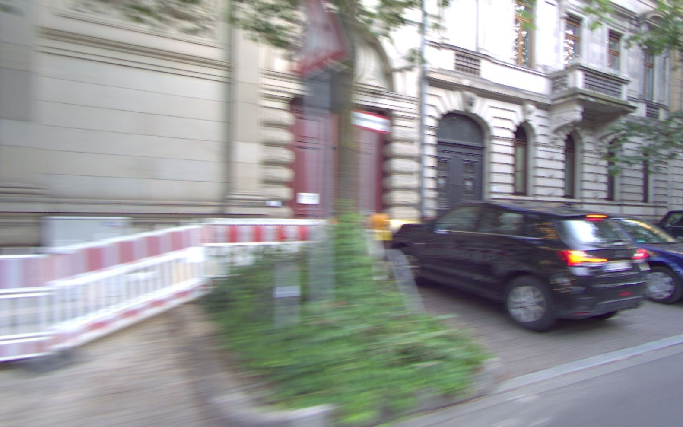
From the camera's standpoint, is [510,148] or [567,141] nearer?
[510,148]

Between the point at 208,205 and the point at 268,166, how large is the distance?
1584mm

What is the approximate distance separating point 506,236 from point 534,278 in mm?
1651

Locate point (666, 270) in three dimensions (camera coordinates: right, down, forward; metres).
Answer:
(5.55, 0.94, 7.06)

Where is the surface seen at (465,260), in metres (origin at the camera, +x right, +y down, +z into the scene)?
(2.45, 0.89, 8.32)

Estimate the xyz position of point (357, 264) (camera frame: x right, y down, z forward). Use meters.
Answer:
(0.16, 0.48, 4.19)

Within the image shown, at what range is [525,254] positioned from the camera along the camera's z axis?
5.45m

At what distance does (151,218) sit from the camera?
8.34 meters

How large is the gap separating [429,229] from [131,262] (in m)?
4.49

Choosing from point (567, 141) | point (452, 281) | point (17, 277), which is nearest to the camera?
point (17, 277)

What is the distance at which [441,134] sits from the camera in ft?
40.5

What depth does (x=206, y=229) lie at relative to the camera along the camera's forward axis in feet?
20.6

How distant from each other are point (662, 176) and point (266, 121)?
58.1 feet

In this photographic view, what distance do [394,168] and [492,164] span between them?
3.86 metres

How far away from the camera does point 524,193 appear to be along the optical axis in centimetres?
1390

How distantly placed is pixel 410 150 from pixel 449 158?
1.92 meters

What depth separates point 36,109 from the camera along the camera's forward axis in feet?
24.6

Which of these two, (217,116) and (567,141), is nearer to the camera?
(217,116)

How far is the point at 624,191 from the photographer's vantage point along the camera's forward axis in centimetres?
1648

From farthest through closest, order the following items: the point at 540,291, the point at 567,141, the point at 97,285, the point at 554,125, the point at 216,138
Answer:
the point at 567,141 > the point at 554,125 > the point at 216,138 > the point at 540,291 > the point at 97,285

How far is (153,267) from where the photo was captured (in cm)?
539

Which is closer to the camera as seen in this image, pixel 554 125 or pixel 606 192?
pixel 554 125

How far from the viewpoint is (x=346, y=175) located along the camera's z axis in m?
4.16
